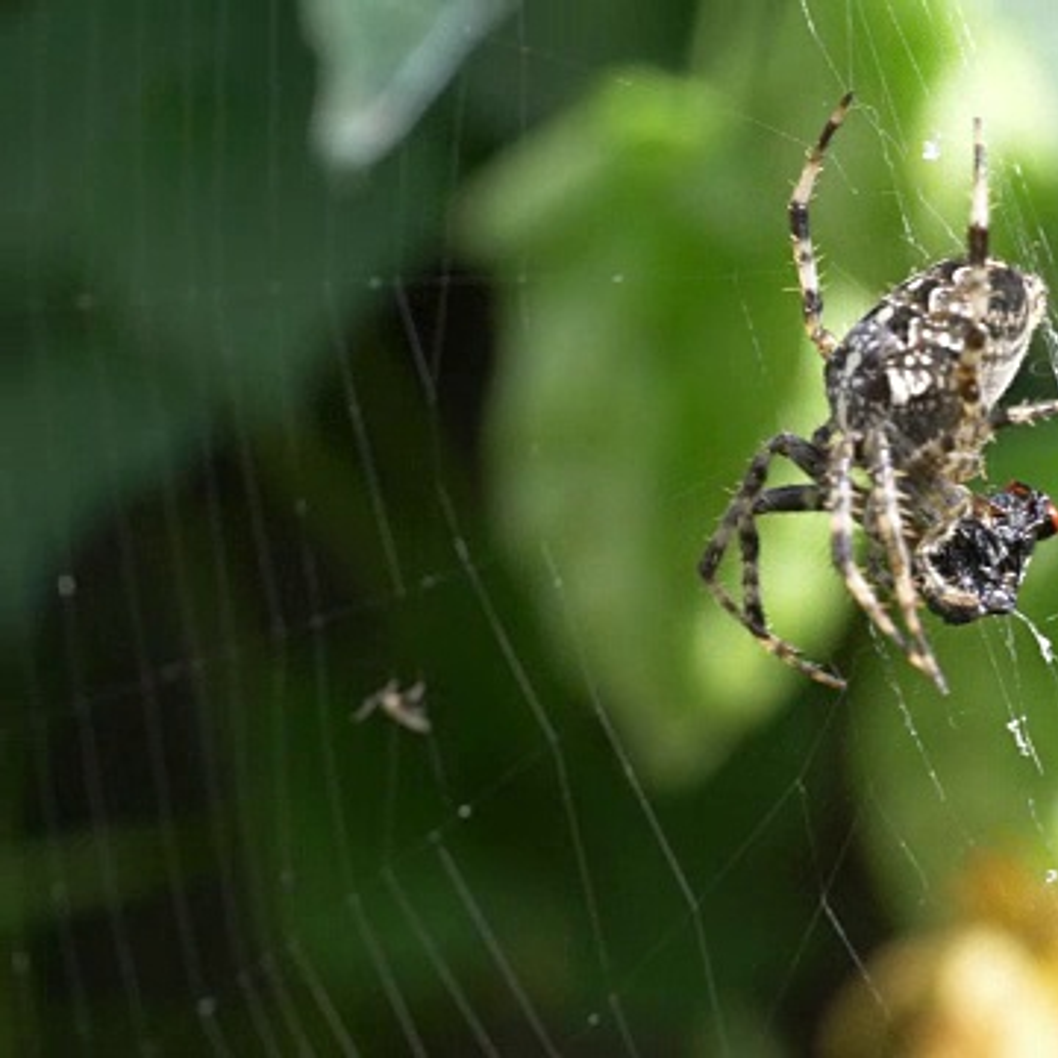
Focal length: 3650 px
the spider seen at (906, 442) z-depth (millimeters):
160
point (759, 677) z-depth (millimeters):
159
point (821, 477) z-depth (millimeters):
162
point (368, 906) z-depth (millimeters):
193
